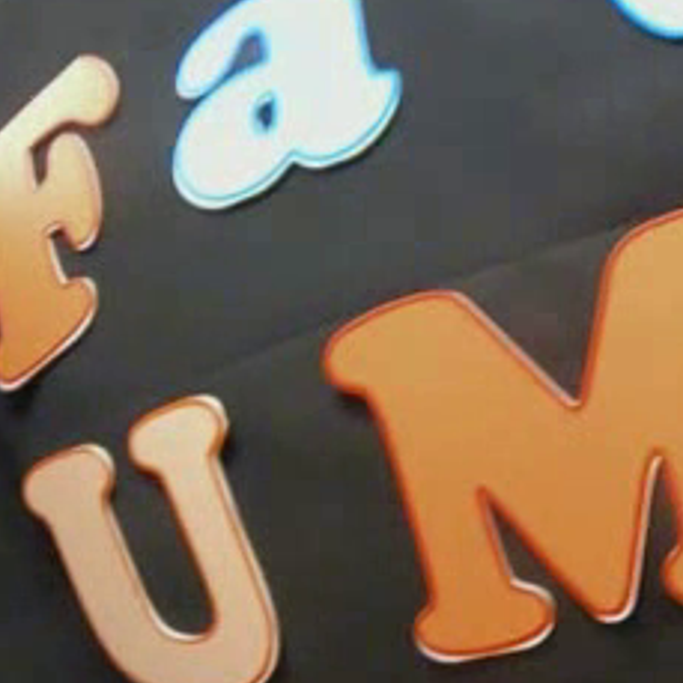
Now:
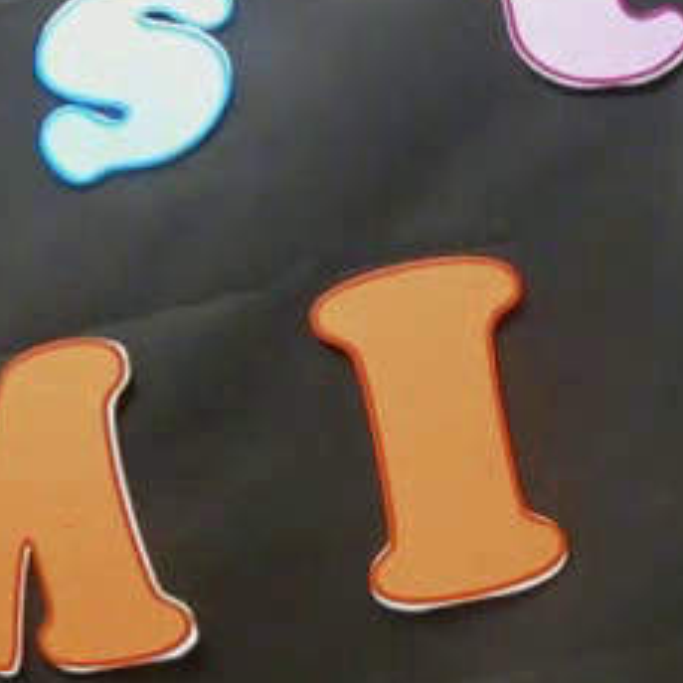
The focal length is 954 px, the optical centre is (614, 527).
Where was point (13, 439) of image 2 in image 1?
[635, 328]
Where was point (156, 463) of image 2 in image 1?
out of view
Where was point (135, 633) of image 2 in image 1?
out of view
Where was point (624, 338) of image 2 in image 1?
out of view
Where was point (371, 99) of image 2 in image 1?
out of view
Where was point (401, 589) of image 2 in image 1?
out of view
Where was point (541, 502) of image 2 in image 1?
out of view
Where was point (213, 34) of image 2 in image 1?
out of view
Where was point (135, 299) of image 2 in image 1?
out of view
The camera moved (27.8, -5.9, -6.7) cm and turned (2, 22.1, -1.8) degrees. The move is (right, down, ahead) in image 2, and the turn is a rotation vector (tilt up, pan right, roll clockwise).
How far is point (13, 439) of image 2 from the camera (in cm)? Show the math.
Same point in image 1: (635, 328)
Lens distortion: too large to triangulate
Depth ~ 70.8 cm
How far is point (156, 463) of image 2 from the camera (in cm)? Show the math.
Same point in image 1: out of view, so can't triangulate
Depth ~ 72.9 cm
